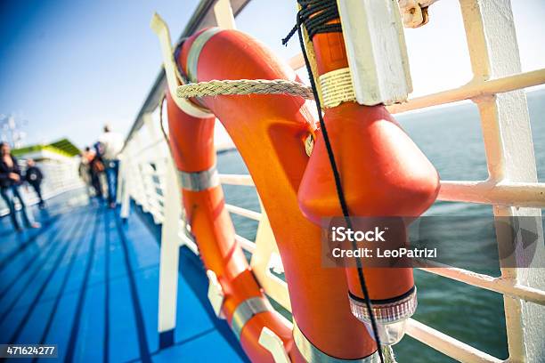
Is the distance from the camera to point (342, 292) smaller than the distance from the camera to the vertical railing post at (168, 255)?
Yes.
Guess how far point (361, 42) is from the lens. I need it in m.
0.581 metres.
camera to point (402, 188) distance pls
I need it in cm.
56.0 centimetres.
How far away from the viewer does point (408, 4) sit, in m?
0.820 metres.
